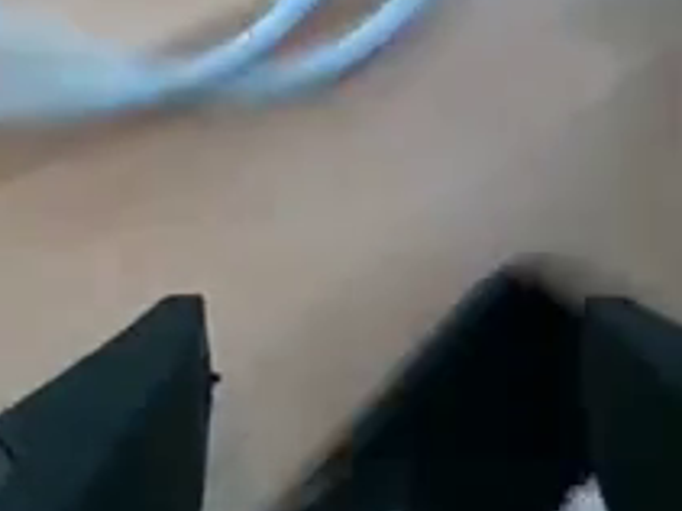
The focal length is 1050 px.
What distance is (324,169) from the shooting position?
0.471 ft

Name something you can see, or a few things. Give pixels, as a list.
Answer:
- pale coiled cable (27,56)

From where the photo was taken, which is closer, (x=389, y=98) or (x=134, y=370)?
(x=134, y=370)

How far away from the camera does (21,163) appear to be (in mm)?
134

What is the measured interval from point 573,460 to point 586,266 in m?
0.028

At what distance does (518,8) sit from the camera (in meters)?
0.169

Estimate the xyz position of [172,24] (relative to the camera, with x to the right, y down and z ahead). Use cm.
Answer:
(-2.5, -3.4, 15.1)

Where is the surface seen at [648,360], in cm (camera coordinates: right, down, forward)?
(2.6, 0.9, 9.0)

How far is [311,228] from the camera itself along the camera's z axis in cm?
13.8

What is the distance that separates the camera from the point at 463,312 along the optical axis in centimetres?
13.7

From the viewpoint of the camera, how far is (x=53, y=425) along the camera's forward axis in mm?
76

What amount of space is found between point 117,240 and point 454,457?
0.049m

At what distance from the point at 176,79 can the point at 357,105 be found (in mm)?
26

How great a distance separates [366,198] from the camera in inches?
5.61

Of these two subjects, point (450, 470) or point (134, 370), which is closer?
point (134, 370)

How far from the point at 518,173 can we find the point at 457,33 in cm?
2.7

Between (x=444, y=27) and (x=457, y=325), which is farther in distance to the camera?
(x=444, y=27)

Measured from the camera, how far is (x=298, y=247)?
5.36 inches
